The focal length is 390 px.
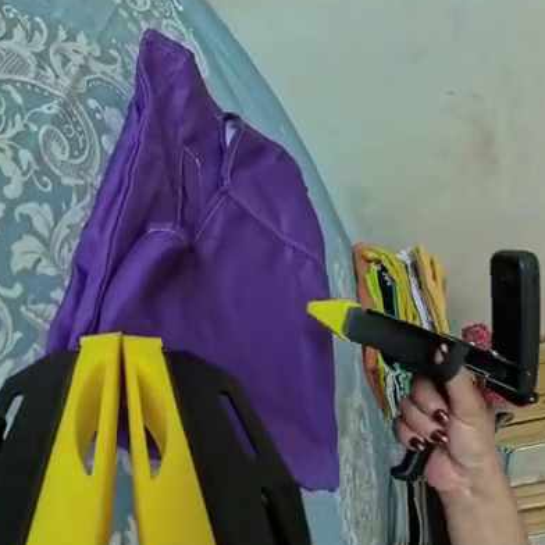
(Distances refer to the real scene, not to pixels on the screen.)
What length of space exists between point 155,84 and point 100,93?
65mm

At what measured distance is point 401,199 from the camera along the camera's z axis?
51.82 inches

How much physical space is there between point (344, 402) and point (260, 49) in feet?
2.722

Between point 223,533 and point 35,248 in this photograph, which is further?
point 35,248

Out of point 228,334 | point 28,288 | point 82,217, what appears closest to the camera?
point 28,288

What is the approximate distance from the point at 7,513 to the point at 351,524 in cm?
76.5

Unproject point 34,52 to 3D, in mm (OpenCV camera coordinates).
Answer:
(-169, -190, 254)

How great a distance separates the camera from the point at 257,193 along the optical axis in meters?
0.483

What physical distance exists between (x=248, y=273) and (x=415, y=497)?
113.2cm

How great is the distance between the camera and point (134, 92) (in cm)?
38.1

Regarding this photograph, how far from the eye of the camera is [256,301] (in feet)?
1.356

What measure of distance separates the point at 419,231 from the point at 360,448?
0.836 metres

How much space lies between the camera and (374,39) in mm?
930

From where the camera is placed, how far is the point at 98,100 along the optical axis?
12.35 inches

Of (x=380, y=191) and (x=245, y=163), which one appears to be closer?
(x=245, y=163)

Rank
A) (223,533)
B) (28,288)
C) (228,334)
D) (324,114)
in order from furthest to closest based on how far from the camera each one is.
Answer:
(324,114)
(228,334)
(28,288)
(223,533)

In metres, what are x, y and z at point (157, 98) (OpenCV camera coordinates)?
(-0.099, -0.174, 0.360)

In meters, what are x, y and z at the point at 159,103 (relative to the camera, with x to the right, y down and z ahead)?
(-0.098, -0.168, 0.360)

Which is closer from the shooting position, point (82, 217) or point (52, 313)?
point (52, 313)

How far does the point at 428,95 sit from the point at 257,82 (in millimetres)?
488

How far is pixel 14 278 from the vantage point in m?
0.178

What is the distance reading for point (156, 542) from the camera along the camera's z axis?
0.186 ft

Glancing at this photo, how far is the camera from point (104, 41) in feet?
1.192
